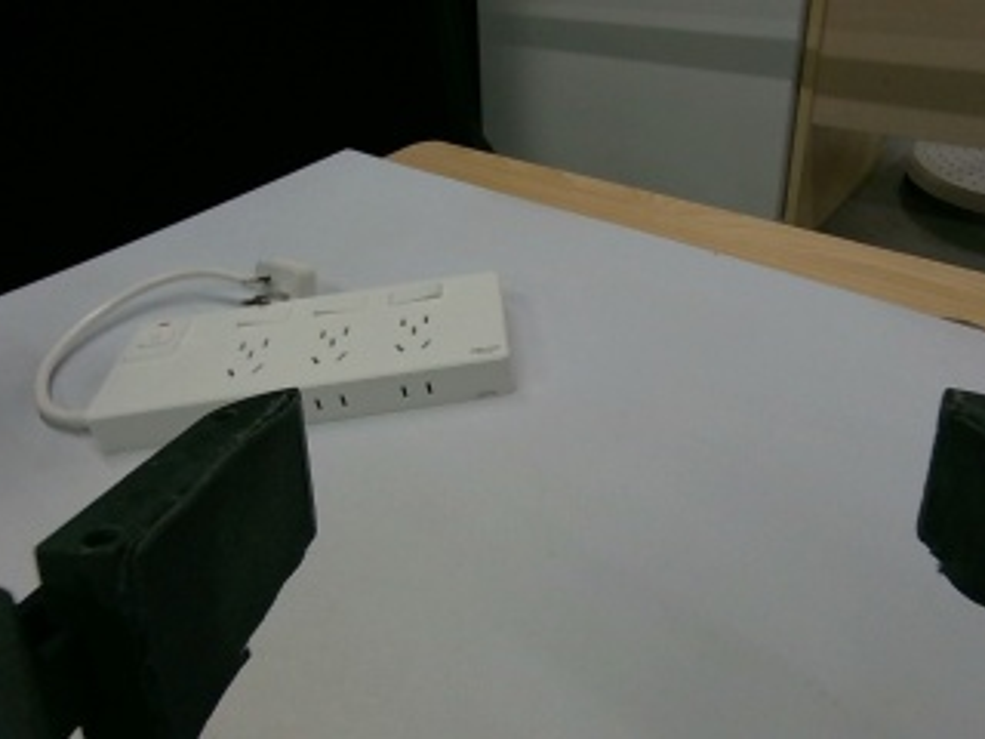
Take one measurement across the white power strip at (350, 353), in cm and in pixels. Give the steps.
True size ≈ 21.4 cm
Edges: (99, 390), (507, 331)
Size in the image = √((507 - 99)² + (390 - 331)²) = 412 px
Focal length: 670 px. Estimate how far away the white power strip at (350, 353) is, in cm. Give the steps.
Depth = focal length × true size / size in the image = 670 × 21.4 / 412 = 34.8 cm
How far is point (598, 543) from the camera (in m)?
0.27
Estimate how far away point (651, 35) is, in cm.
145.5
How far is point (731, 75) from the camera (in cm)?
140.0
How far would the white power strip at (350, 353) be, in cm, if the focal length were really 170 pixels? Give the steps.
Depth = focal length × true size / size in the image = 170 × 21.4 / 412 = 8.8 cm
